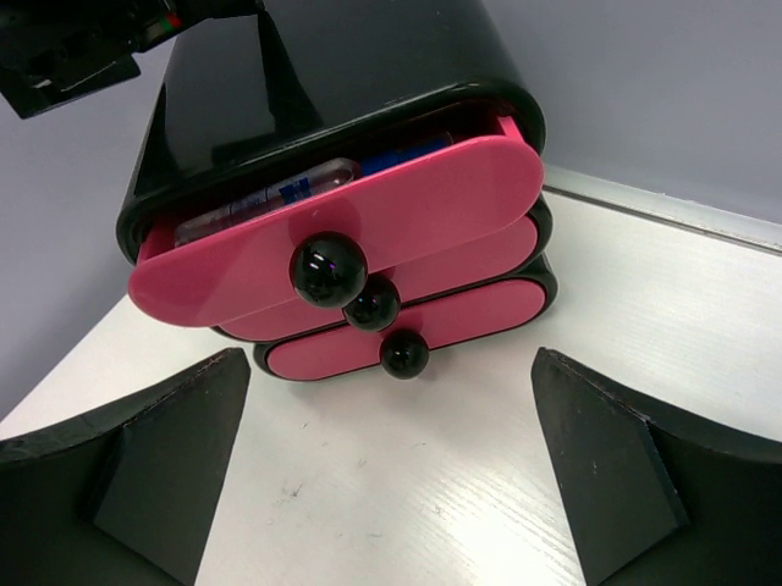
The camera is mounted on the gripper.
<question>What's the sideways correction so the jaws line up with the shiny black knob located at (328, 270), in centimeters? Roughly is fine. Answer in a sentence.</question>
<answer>The sideways correction needed to align the end effector with the shiny black knob located at (328, 270) is 2 centimetres left.</answer>
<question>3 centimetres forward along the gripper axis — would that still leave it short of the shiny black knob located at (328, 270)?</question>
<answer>yes</answer>
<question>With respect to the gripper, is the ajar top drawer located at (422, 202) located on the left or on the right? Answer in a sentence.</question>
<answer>Compared with the jaws, the ajar top drawer located at (422, 202) is off to the right.</answer>
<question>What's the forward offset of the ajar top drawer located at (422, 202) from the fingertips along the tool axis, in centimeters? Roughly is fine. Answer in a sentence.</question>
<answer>Projected onto the approach axis, the distance from the fingertips to the ajar top drawer located at (422, 202) comes to 6 centimetres.</answer>
